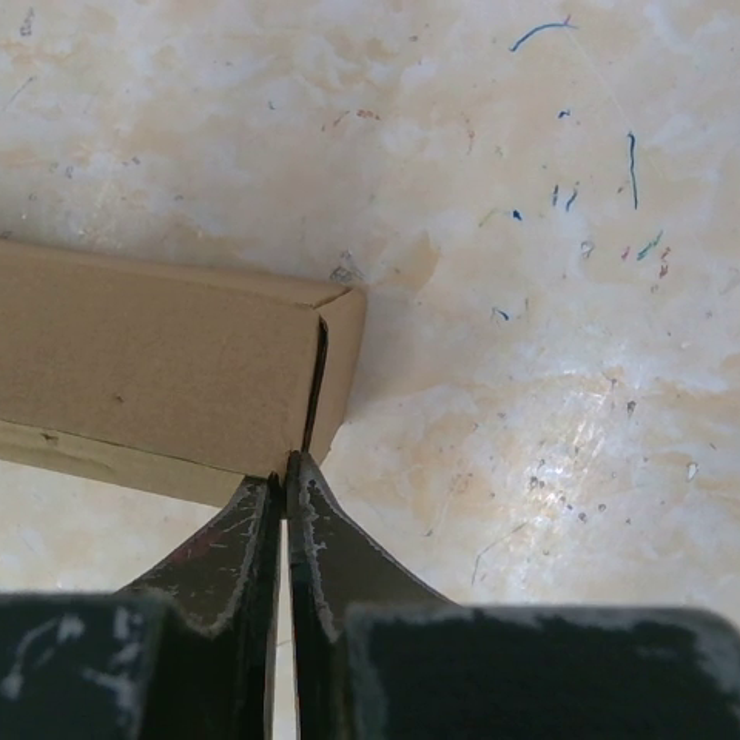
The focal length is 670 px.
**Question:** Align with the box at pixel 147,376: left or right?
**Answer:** left

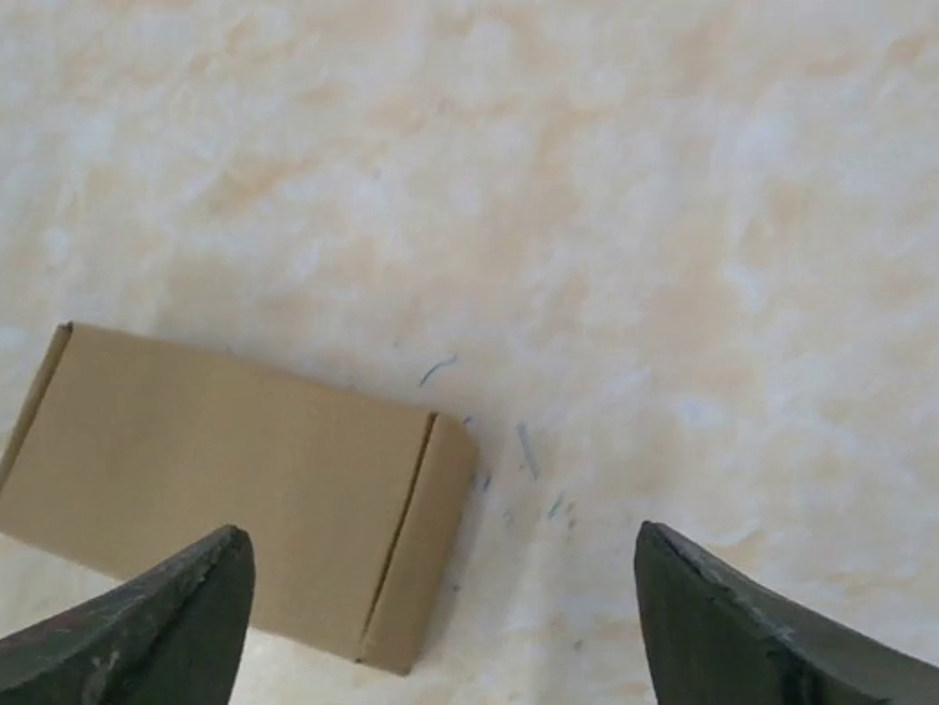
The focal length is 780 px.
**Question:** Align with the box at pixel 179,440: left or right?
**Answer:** left

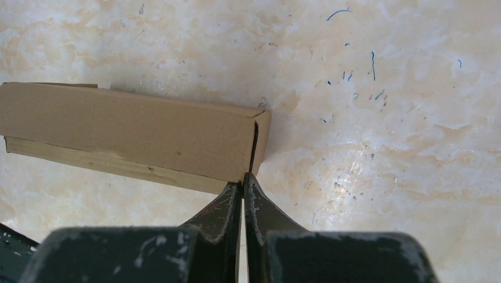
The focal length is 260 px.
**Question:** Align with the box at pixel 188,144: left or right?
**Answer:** left

